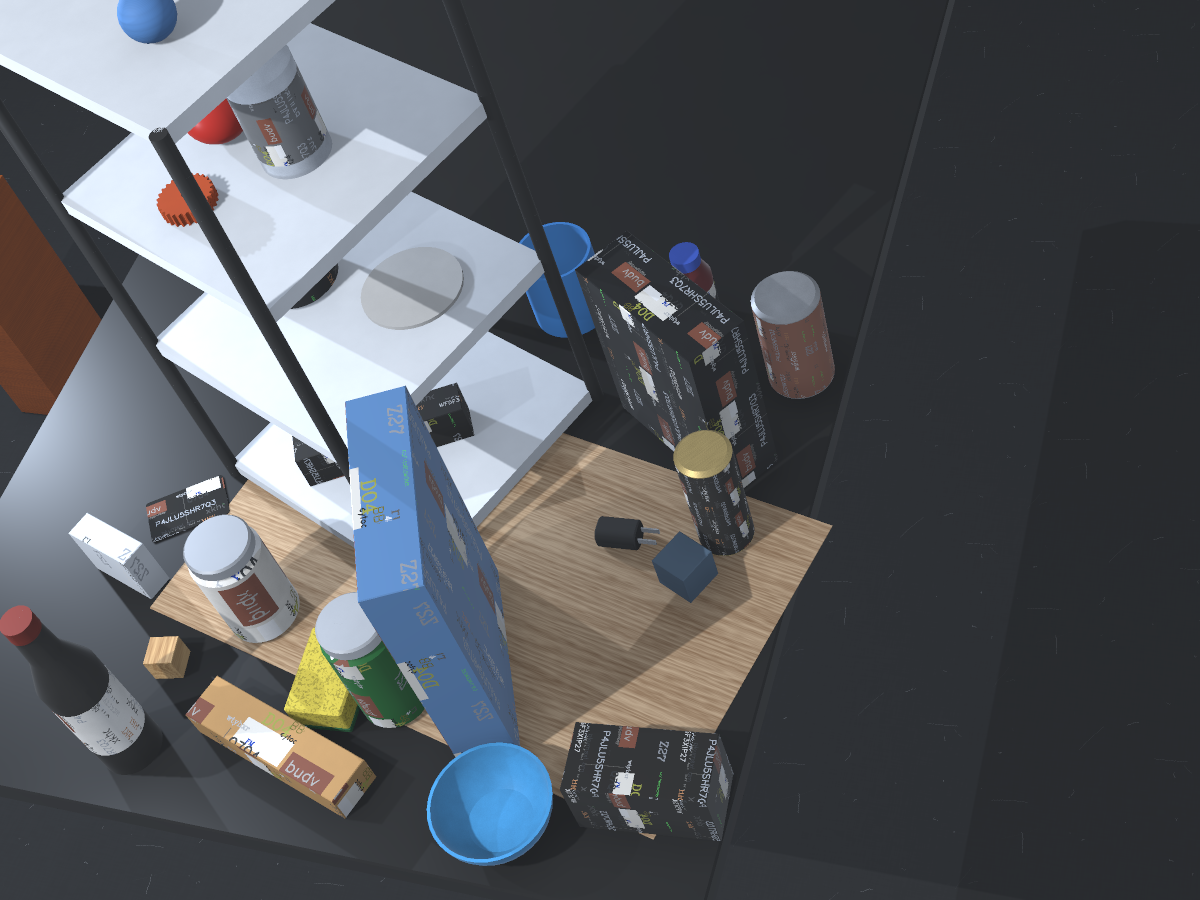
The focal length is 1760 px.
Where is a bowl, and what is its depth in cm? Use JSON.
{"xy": [490, 804], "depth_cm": 154.1}
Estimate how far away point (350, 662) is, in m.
1.521
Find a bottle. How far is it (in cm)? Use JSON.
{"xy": [84, 695], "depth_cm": 154.9}
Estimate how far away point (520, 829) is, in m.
1.520
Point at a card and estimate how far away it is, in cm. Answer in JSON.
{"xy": [187, 508], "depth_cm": 183.1}
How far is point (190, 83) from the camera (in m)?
1.261
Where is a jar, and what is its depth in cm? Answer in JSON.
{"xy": [241, 578], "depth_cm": 162.3}
